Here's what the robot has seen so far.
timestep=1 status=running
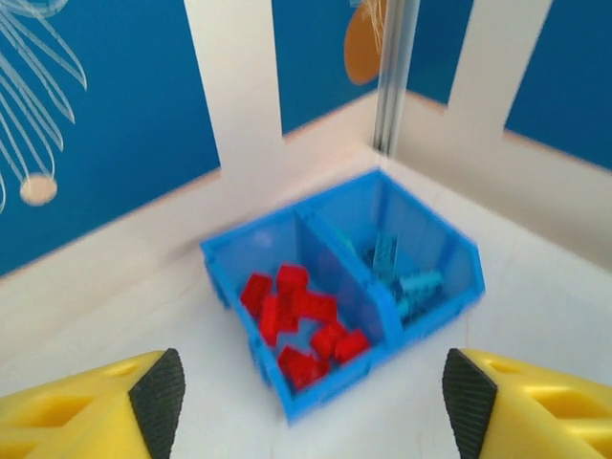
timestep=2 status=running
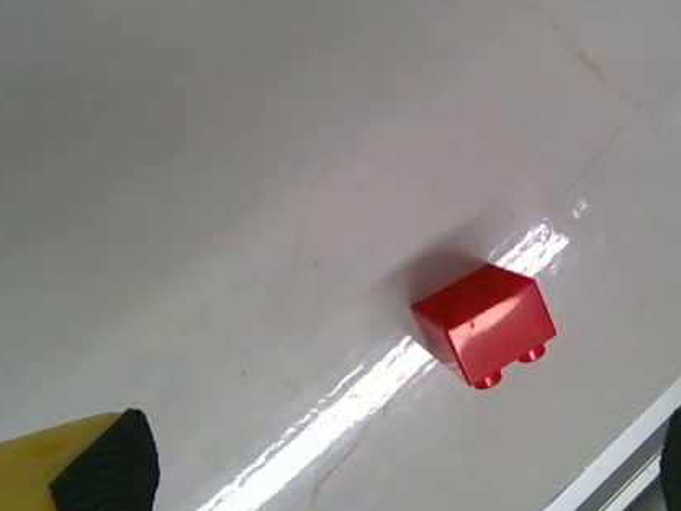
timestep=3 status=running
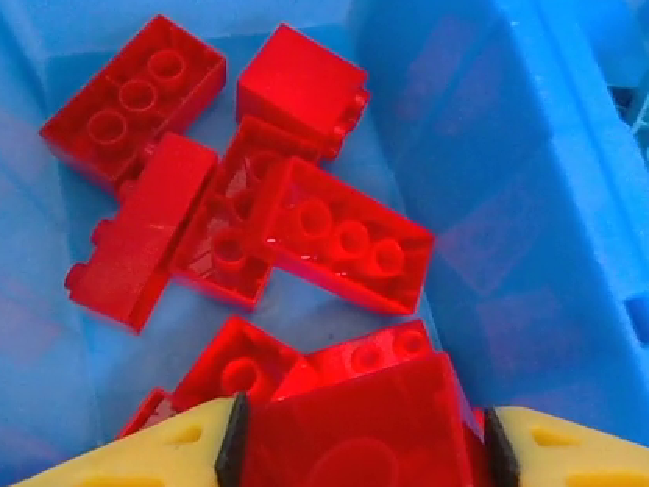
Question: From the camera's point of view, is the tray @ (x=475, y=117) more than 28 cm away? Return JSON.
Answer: {"value": false}

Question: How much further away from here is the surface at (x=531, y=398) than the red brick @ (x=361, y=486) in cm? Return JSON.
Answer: {"value_cm": 9.9}

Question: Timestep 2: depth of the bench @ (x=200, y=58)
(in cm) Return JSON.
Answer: {"value_cm": 18.6}

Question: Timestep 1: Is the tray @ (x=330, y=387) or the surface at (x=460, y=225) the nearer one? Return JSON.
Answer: {"value": "tray @ (x=330, y=387)"}

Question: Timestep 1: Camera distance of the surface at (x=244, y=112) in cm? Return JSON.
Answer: {"value_cm": 56.6}

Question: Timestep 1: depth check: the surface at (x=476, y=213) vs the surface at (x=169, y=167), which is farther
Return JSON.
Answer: {"value": "surface at (x=476, y=213)"}

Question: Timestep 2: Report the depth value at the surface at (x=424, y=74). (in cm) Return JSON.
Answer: {"value_cm": 20.0}

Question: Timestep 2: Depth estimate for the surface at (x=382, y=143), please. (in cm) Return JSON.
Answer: {"value_cm": 20.1}

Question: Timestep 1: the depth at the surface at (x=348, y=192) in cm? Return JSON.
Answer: {"value_cm": 58.5}

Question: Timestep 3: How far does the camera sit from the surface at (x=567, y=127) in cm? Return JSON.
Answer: {"value_cm": 14.5}

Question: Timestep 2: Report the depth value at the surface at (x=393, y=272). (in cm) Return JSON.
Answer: {"value_cm": 20.8}

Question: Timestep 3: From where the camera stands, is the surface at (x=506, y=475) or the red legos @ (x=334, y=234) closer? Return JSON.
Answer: {"value": "surface at (x=506, y=475)"}

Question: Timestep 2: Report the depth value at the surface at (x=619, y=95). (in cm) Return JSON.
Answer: {"value_cm": 21.6}

